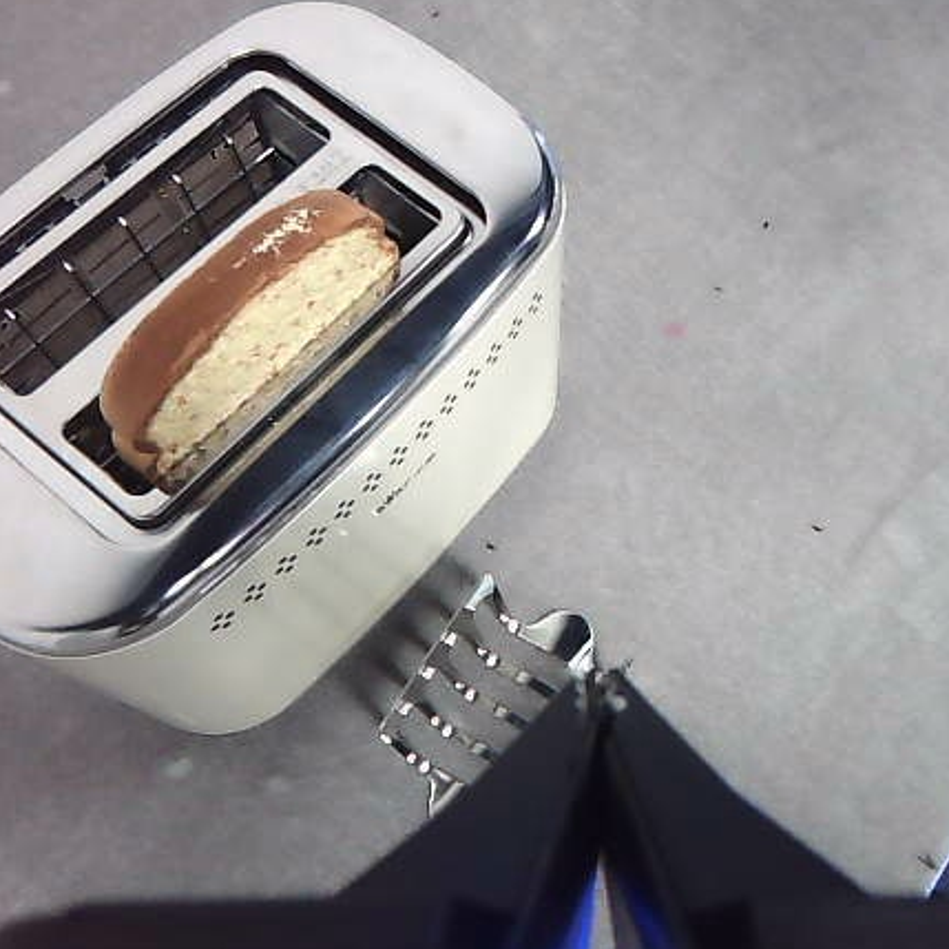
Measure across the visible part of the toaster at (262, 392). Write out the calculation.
Real size ≈ 21.7 cm
Endpoints: (36, 166), (434, 563)
Apparent size = √((434 - 36)² + (563 - 166)²) = 562 px
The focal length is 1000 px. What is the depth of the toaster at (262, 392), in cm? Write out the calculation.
Depth = focal length × real size / apparent size = 1000 × 21.7 / 562 = 38.6 cm
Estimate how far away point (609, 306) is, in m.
0.552
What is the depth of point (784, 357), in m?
0.545
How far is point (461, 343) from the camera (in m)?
0.344
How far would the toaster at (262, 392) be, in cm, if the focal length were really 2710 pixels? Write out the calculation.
Depth = focal length × real size / apparent size = 2710 × 21.7 / 562 = 104.6 cm
